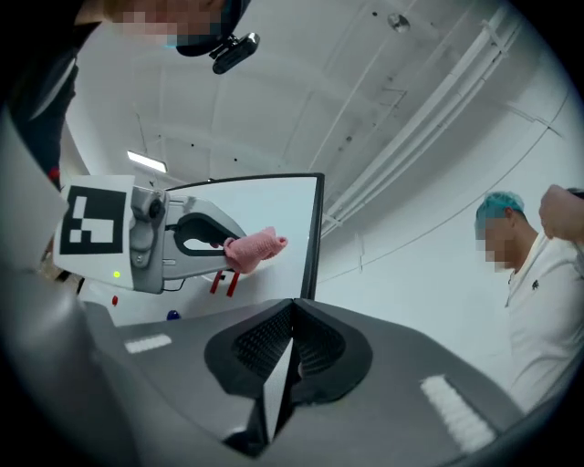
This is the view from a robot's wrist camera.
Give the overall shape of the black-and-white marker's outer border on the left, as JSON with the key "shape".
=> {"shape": "square"}
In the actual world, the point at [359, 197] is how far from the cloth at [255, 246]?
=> 165 cm
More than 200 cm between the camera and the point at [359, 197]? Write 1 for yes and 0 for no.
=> 0
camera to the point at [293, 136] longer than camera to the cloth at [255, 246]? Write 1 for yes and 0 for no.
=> 1
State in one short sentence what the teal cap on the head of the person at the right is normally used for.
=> It is normally worn to cover the hair and keep it contained.
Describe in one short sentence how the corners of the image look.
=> The corners are dark, with the black vignetting typical of a fisheye lens.
